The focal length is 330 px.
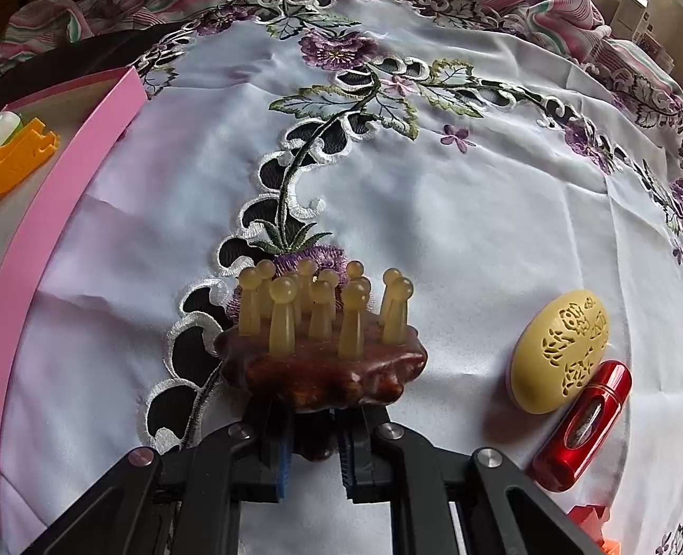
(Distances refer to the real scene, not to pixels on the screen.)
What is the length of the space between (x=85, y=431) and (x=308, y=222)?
0.474ft

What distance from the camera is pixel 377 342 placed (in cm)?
8.8

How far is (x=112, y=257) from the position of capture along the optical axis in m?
0.131

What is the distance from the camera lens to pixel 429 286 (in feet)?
0.473

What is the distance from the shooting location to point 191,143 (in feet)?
0.545

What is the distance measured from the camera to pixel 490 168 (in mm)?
180

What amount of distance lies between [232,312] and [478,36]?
348mm

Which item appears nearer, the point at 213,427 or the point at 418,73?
the point at 213,427

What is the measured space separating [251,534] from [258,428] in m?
0.063

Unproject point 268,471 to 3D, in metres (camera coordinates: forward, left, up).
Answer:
(0.064, 0.016, -0.045)

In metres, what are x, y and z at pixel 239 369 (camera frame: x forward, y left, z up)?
(0.081, 0.027, -0.025)

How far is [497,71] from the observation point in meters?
0.232

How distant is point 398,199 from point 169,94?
182 millimetres

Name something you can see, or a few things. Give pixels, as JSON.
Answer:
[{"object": "red case", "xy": [582, 420]}]

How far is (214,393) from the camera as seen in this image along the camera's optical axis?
11.4 centimetres

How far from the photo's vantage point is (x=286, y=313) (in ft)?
0.272

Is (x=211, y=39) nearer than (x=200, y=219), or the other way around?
(x=200, y=219)

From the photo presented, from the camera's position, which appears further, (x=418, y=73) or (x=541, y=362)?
(x=418, y=73)
